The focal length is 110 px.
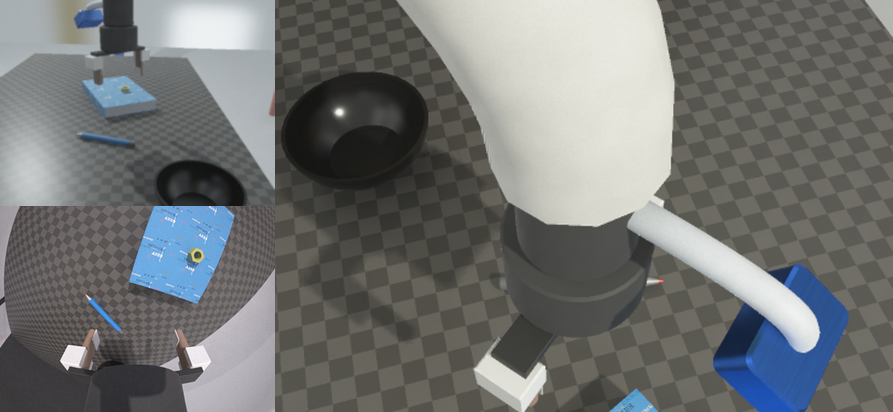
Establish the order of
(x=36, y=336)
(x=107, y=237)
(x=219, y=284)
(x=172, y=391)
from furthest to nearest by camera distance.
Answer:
(x=36, y=336) > (x=219, y=284) > (x=107, y=237) > (x=172, y=391)

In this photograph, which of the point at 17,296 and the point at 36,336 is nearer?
the point at 17,296

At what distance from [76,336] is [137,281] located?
0.751 feet

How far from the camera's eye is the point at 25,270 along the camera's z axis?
0.158 meters

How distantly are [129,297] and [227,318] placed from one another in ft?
0.864

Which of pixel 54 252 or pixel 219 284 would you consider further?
pixel 219 284

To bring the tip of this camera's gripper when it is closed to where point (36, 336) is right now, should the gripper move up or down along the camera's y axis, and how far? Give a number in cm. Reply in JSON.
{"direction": "down", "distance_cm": 7.0}

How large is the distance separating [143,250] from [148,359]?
11.85 inches

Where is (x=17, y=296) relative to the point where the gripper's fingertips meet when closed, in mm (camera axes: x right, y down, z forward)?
(-350, -67, 71)

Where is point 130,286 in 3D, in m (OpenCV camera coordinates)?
(-0.013, -0.040, 0.192)

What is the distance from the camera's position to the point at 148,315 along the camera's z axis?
0.227m

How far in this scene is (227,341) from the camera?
1.539m

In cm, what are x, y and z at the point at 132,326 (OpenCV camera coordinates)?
(-1.1, 3.9, 24.4)

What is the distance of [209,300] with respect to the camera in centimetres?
20.6

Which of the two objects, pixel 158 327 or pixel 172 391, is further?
pixel 158 327

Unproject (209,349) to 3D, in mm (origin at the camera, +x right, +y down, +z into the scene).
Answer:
(1265, 706, 1614)

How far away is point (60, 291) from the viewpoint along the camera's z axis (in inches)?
7.65

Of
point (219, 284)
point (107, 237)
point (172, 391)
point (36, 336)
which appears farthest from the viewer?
point (36, 336)

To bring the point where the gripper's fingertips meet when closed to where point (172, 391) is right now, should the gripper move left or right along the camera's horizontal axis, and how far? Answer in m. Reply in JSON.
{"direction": "right", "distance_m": 0.021}

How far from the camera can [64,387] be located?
0.385 meters

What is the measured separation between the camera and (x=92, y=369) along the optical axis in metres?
0.378

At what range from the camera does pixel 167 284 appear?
164 millimetres

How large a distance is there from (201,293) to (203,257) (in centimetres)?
6.6

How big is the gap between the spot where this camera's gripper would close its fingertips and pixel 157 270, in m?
0.096

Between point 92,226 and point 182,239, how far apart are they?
0.446ft

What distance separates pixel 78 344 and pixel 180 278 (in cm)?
30.8

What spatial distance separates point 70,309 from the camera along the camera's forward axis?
220 mm
